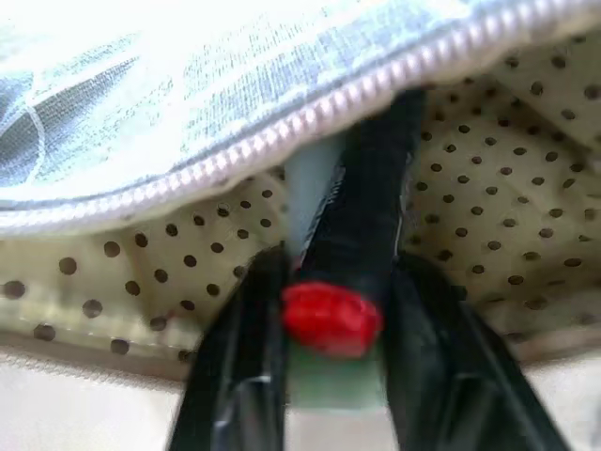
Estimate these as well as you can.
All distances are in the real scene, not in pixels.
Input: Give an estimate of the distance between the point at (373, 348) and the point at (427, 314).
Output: 1.6 centimeters
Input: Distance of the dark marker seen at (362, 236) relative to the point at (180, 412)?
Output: 4.5 centimeters
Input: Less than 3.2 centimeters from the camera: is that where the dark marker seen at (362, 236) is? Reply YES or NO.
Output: NO
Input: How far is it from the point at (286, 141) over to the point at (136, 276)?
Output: 6.3 centimeters
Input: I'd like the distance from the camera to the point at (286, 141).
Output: 6.3 centimeters
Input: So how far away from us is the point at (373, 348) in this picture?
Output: 7.6 centimeters
